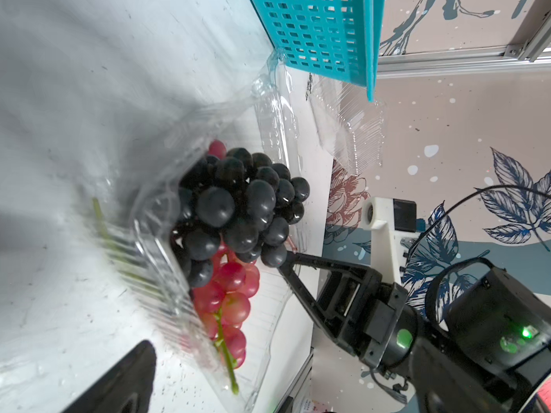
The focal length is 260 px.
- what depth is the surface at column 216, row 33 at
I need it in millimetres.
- 191 millimetres
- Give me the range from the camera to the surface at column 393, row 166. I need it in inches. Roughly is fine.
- 26 inches
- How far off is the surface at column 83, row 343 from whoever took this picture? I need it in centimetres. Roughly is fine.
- 13 centimetres
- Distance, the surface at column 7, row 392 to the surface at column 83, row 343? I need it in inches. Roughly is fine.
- 1 inch
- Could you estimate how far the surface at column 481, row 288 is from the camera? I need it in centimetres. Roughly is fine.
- 21 centimetres
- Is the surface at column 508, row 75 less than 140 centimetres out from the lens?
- yes
